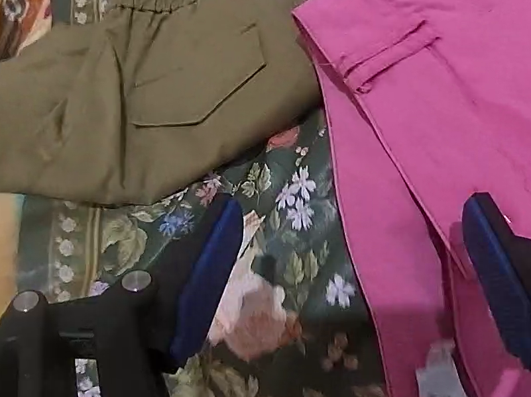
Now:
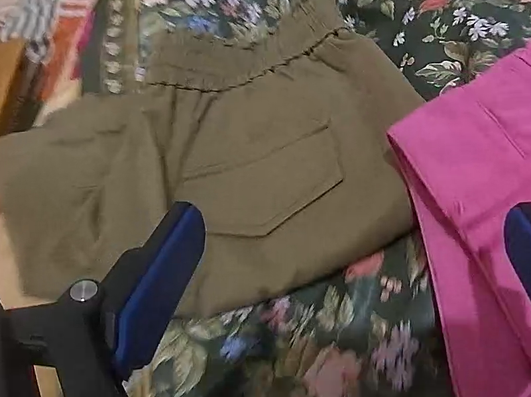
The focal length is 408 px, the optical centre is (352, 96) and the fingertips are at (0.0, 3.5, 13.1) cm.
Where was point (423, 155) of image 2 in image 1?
[319, 26]
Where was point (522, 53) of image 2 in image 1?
out of view
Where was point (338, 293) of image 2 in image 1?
[260, 165]
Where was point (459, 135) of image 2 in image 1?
[350, 7]
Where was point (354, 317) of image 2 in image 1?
[271, 183]
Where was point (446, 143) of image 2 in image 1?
[338, 15]
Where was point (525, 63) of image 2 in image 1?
out of view
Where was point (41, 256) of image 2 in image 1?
[10, 158]
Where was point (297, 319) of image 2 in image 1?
[226, 194]
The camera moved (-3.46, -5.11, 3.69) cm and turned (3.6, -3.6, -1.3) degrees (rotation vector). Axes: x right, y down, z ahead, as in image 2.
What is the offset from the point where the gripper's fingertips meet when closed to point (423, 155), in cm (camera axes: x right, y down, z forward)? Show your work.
Same point in image 1: (319, 26)
Lens distortion: small
With the camera's turn undone = (319, 26) rotated by (-3.6, 3.6, 1.3) degrees = (346, 52)
Shift in y = 52 - 155 = -103 px
Pixels from centre = 52 - 96 = -44 px
Depth = (focal length · move down - pixels from centre · move ahead) / shift = (408 · (-5.11) - (-44) · 3.69) / (-103) = (-2084.88 - (-162.36)) / (-103) = -1922.52 / (-103) = 18.7 cm
Right of the camera = (x - centre x) · depth / focal length = (423 - 352) · 18.7 / 408 = 3.3 cm
Down from the camera = (y - centre y) · depth / focal length = (155 - 96) · 18.7 / 408 = 2.7 cm
From the fingertips = (right, down, depth) - fingertips = (3.3, 2.7, 18.7) - (0.0, 3.5, 13.1) = (3.3, -0.8, 5.6) cm
Would the fingertips close on that exact spot? no
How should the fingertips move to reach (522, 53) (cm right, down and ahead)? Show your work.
Same point in image 1: out of view, so can't triangulate
Depth by eye ≈ 18.7 cm
Right of the camera ≈ 8.3 cm
Down from the camera ≈ -2.1 cm
From the fingertips = (right, down, depth) - fingertips = (8.3, -2.1, 18.7) - (0.0, 3.5, 13.1) = (8.3, -5.6, 5.6) cm
Would the fingertips close on that exact spot? no
